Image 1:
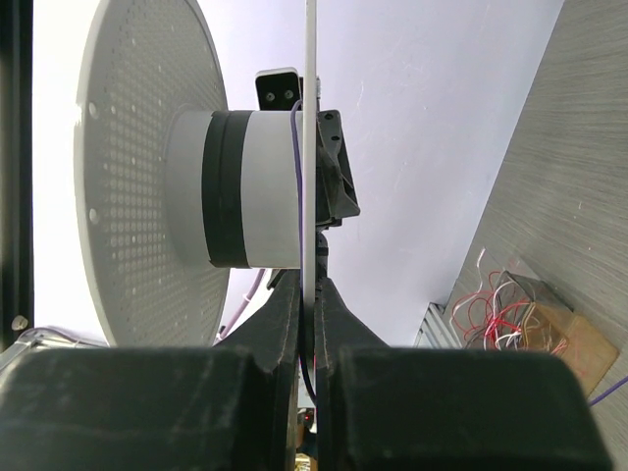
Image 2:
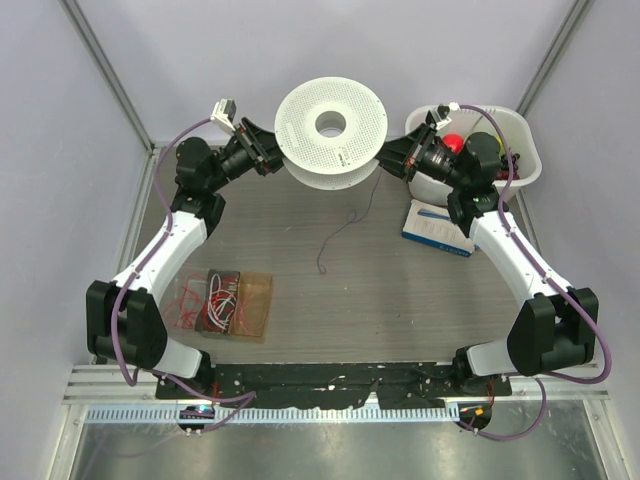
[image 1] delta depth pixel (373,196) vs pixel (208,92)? Roughly 610 millimetres.
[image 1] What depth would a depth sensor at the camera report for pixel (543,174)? Roughly 619 millimetres.
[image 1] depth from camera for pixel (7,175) Roughly 804 millimetres.
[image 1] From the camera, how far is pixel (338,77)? Roughly 756 millimetres.
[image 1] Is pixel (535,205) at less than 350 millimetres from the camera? Nope.
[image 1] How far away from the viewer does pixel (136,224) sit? Roughly 152 millimetres.
